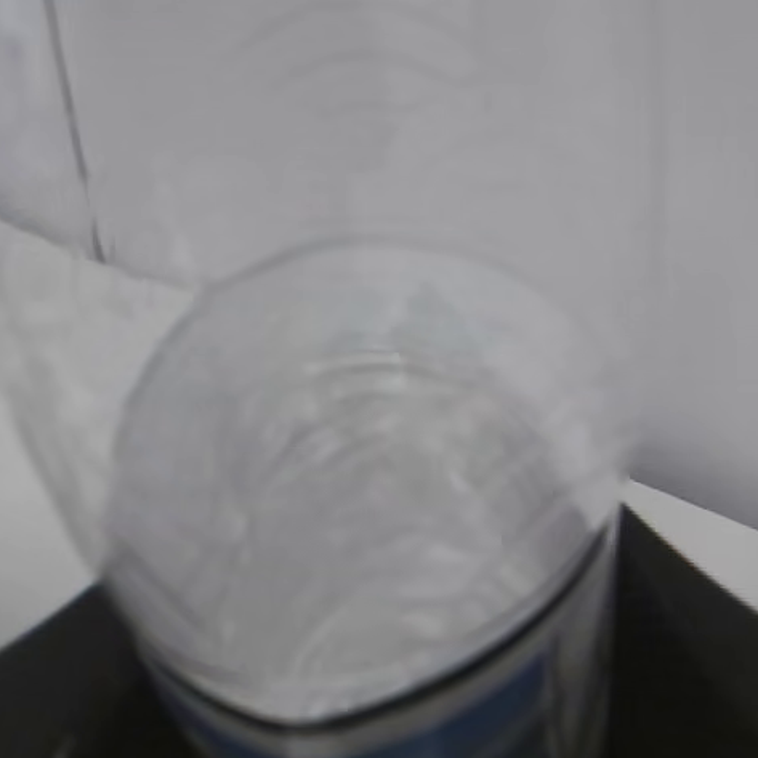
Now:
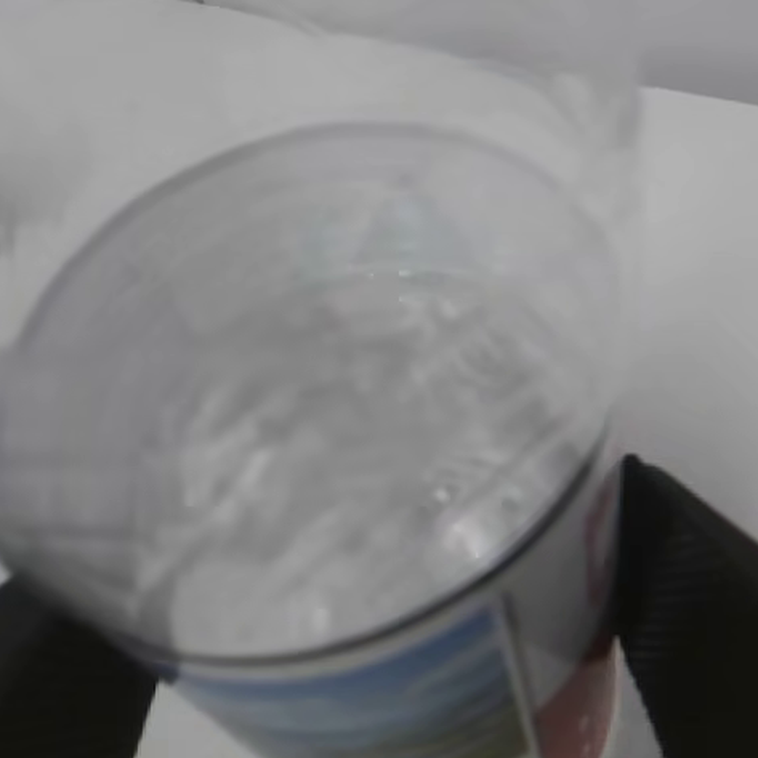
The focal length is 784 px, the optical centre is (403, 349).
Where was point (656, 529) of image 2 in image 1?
on the gripper
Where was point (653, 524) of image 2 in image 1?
on the gripper
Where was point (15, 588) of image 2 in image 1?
on the gripper
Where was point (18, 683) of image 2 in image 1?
on the gripper
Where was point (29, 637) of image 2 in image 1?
on the gripper
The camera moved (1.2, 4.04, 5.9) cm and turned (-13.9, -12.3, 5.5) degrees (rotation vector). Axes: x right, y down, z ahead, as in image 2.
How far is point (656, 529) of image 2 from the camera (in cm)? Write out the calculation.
In image 1: it moves with the camera, so can't triangulate
Depth by eye ~ 10.2 cm
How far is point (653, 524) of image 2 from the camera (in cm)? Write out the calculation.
In image 1: it moves with the camera, so can't triangulate
Depth by eye ~ 10.2 cm
